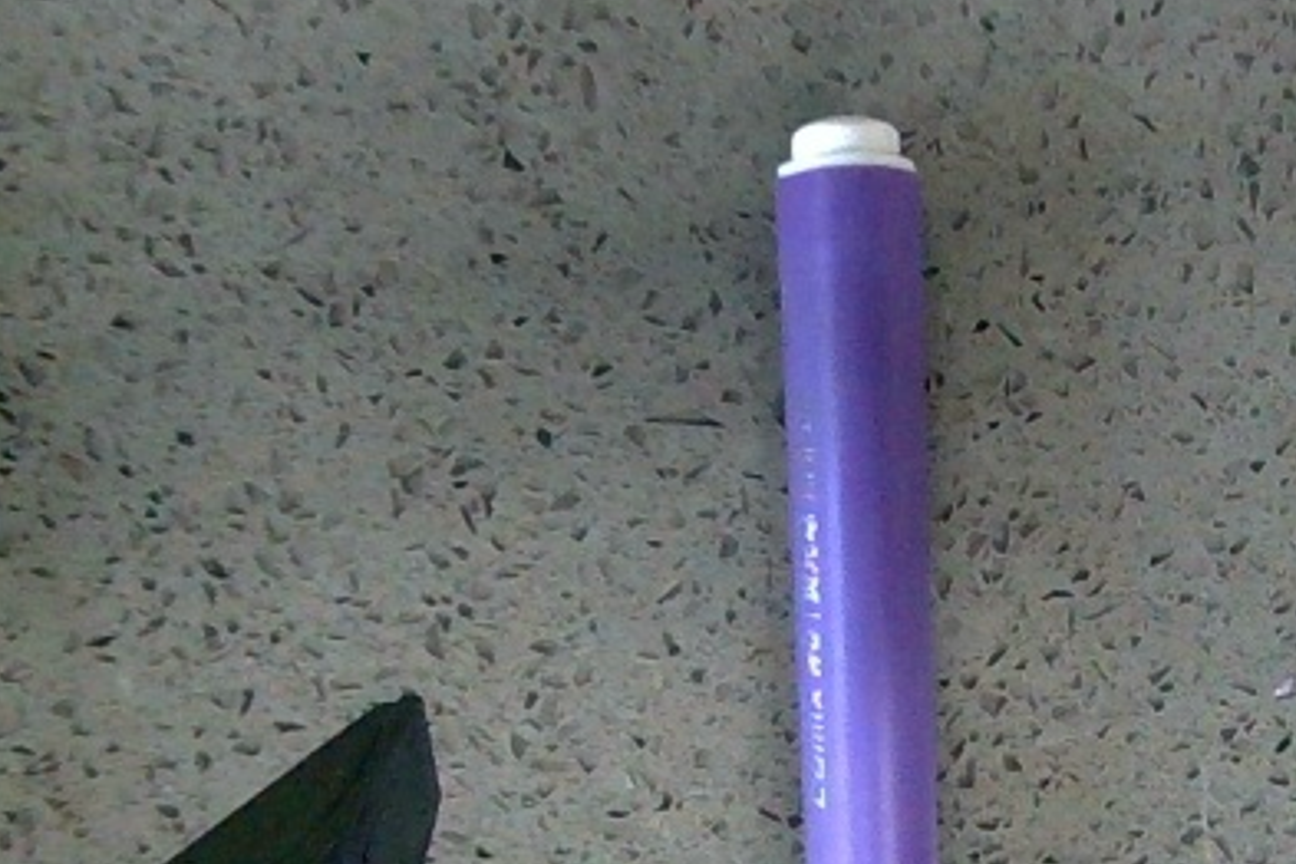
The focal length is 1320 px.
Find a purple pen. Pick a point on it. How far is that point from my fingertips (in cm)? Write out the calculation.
Where the fingertips would meet: at (948, 758), depth ≈ 10.2 cm
Purple pen: at (865, 628), depth ≈ 14.8 cm
Forward = object depth - fingertip depth = 14.8 - 10.2 = 4.6 cm
Right of the fingertips ≈ -0.5 cm
Down from the fingertips ≈ -0.5 cm
Total distance = sqrt(forward^2 + right^2 + down^2) = sqrt(4.6^2 + (-0.5)^2 + (-0.5)^2) = 4.7 cm
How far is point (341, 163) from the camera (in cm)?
15.0
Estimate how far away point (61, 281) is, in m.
0.15
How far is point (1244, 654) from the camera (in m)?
0.16
